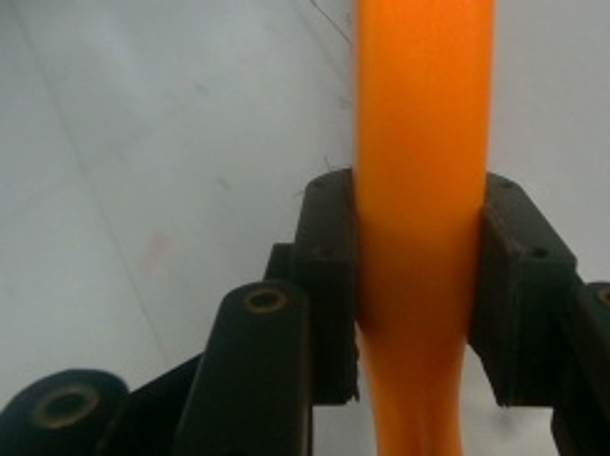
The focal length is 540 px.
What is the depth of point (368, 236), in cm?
9.2
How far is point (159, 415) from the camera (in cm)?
6.5
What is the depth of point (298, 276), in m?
0.076
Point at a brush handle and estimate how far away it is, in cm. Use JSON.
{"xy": [422, 75], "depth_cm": 8.4}
